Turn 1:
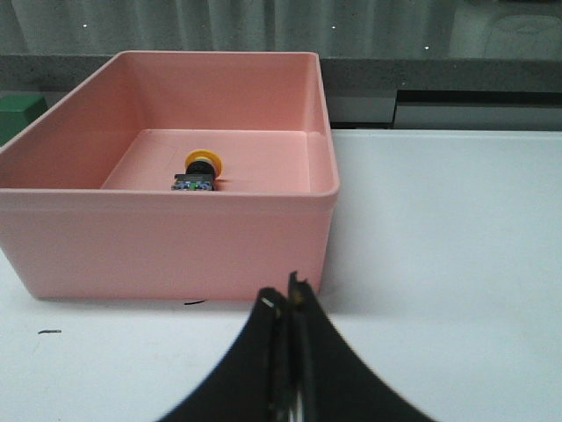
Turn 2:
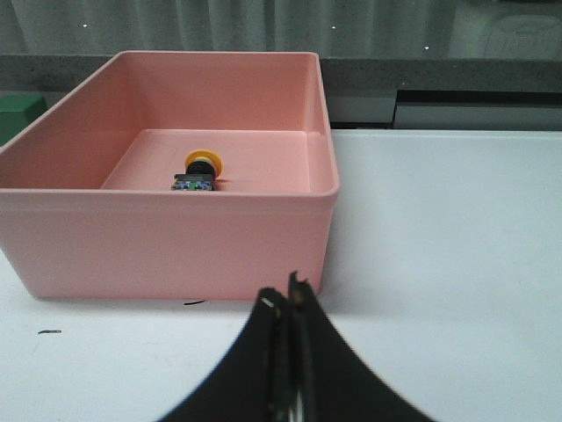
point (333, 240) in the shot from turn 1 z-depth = 38.7 cm
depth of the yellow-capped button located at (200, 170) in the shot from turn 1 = 42.5 cm
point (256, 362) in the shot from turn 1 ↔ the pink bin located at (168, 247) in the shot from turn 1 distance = 22.5 cm
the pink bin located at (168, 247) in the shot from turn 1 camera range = 29.1 cm
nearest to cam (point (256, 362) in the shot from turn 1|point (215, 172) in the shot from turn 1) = point (256, 362) in the shot from turn 1
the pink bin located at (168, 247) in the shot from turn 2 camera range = 29.1 cm
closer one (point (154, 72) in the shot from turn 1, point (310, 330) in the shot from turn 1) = point (310, 330) in the shot from turn 1
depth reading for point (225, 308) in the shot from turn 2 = 32.0 cm
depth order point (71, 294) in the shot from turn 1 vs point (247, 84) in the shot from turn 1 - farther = point (247, 84) in the shot from turn 1
